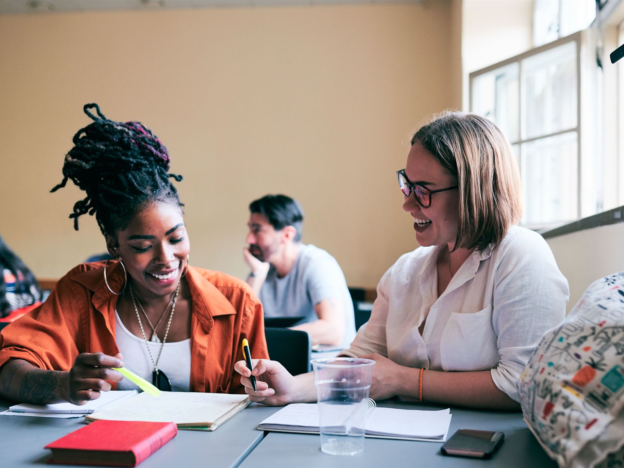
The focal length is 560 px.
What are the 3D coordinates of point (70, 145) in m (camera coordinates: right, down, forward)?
(-2.16, -0.79, 5.03)

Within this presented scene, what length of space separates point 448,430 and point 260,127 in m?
4.00

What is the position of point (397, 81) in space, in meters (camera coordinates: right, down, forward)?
(0.71, -1.26, 4.67)

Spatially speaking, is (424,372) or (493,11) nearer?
(424,372)

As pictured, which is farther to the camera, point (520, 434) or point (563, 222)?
point (563, 222)

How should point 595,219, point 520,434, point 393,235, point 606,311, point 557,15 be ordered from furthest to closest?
point 393,235, point 557,15, point 595,219, point 520,434, point 606,311

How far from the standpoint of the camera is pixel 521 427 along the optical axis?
44.9 inches

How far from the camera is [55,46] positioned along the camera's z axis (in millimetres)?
5014

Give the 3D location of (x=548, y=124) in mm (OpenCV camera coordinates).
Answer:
(1299, -600, 3111)

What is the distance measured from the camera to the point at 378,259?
4676 mm

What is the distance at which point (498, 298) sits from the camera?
1342mm

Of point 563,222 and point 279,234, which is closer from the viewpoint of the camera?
point 563,222

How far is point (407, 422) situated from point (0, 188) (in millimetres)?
5002

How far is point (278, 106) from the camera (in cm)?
480

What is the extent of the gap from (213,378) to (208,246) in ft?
10.8

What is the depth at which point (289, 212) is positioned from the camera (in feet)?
11.0

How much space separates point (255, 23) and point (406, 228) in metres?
2.16

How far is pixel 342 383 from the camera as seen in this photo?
973mm

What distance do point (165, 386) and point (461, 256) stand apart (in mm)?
897

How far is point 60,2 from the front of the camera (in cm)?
482

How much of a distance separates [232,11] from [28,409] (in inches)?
166

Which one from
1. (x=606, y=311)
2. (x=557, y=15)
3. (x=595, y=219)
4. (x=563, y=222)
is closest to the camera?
(x=606, y=311)

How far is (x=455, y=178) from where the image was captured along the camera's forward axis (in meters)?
1.45
